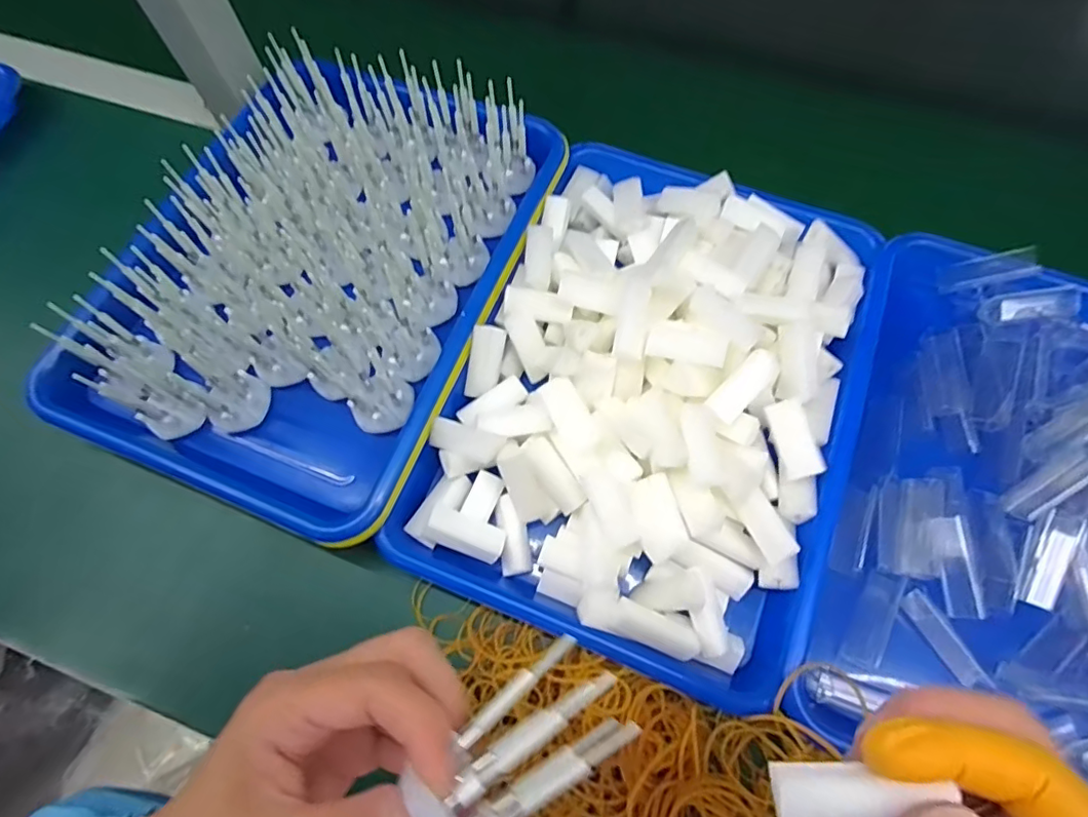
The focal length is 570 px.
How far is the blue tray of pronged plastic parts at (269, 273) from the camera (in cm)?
38.2
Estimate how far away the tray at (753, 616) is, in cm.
36.0
